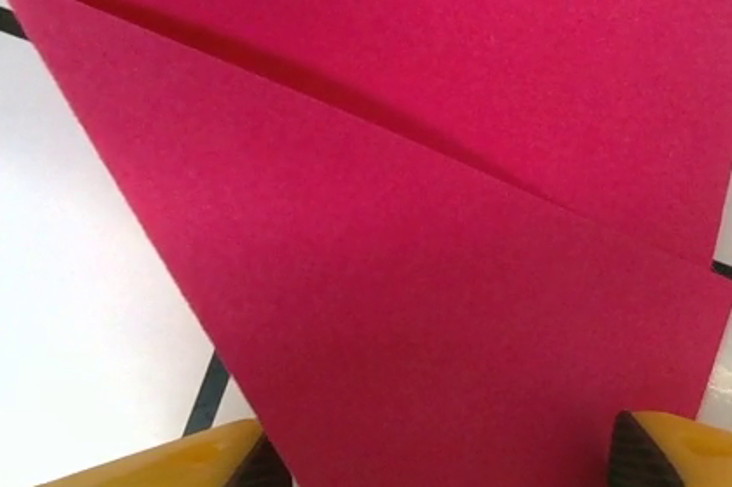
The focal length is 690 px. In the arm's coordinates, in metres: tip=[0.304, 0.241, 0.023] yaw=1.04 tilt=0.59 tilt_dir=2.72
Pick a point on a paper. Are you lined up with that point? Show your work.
Paper: pixel (452, 298)
Spot straight below the gripper: (455, 435)
Error right in the image ≈ 0.000 m
Error up in the image ≈ 0.021 m
Image right, in the arm's axes = (cos(yaw), sin(yaw)) = (cos(1.04), sin(1.04)) = (0.506, 0.862)
Image up, in the arm's axes = (-sin(yaw), cos(yaw)) = (-0.862, 0.506)
Move = error right × image right + error up × image up = 0.000 × (0.506, 0.862) + 0.021 × (-0.862, 0.506) = (-0.018, 0.011) m
New position = tip + move = (0.304, 0.241) + (-0.018, 0.011) = (0.286, 0.252) m
Length of the move = √((-0.018)² + 0.011²) = 0.021 m
Lined up (within 0.02 m)? 0.021 ≥ 0.02, so no
